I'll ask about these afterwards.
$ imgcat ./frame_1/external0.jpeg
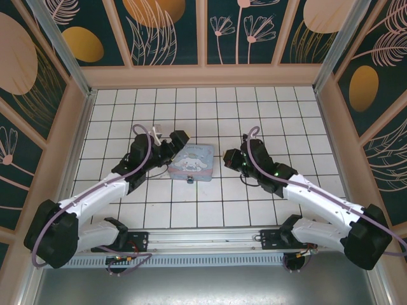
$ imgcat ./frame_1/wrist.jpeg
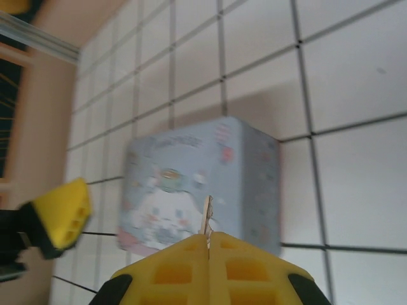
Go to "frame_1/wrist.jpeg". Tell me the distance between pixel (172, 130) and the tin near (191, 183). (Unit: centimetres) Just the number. 6.2
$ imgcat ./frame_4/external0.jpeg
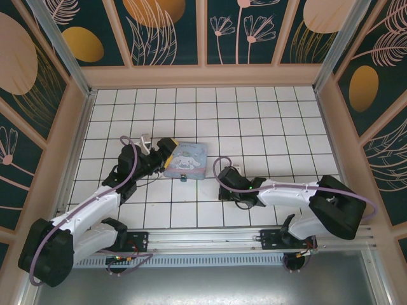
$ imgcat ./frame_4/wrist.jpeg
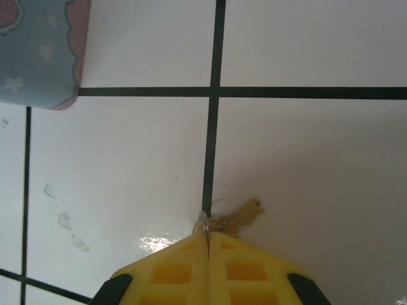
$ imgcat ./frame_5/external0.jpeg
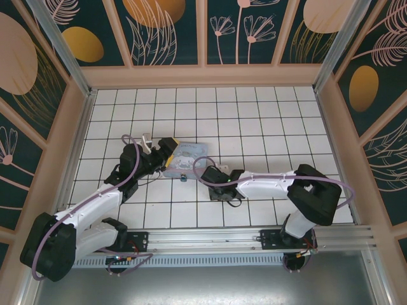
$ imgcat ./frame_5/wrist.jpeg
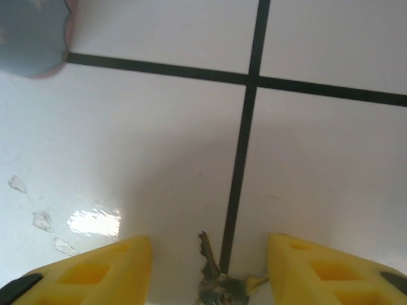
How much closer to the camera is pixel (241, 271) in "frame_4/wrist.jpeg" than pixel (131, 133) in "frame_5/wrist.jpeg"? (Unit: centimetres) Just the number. 2.0
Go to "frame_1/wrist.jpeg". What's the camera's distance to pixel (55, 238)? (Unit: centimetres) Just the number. 22.3
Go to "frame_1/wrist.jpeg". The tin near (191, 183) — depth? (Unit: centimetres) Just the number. 22.4
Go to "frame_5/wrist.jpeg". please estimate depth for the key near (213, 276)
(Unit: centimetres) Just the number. 9.7
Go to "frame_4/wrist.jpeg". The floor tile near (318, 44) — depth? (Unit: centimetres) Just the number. 8.5
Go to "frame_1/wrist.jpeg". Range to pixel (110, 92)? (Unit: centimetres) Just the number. 53.8
